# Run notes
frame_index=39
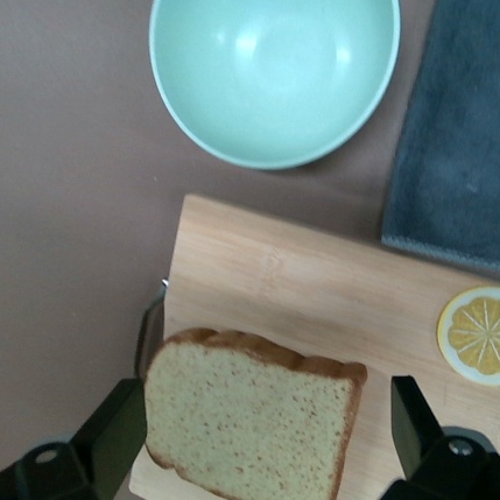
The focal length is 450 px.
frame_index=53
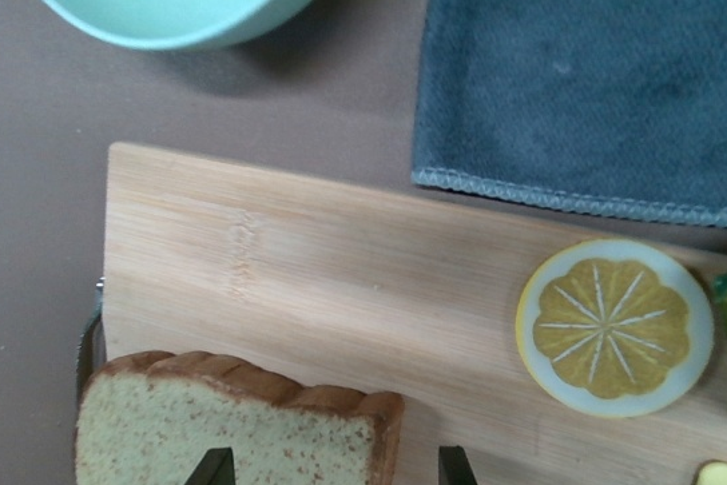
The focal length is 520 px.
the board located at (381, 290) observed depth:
19.0 centimeters
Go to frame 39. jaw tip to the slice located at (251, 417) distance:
14.5 centimeters
